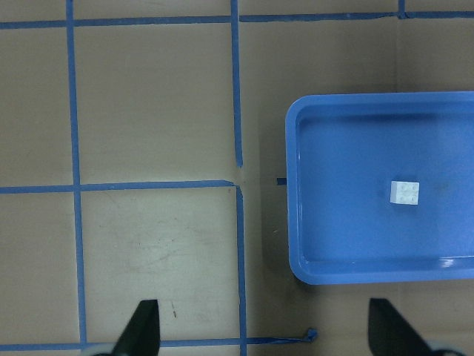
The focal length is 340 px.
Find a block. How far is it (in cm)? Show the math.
Location: (404, 192)
Opposite edges: (404, 203), (405, 182)
Span in pixels = sqrt((405 - 404)^2 + (203 - 182)^2) = 21 px
Physical span ≈ 3.1 cm
Distance from the camera = focal length * physical span / span in pixels = 340 * 3.1 / 21 = 50.2 cm
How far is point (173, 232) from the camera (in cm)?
51.3
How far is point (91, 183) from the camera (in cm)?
51.0
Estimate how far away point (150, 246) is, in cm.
51.3
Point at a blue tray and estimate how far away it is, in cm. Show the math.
Location: (352, 144)
Opposite edges: (379, 94), (383, 281)
Span in pixels = sqrt((383 - 379)^2 + (281 - 94)^2) = 187 px
Physical span ≈ 26.2 cm
Distance from the camera = focal length * physical span / span in pixels = 340 * 26.2 / 187 = 47.6 cm
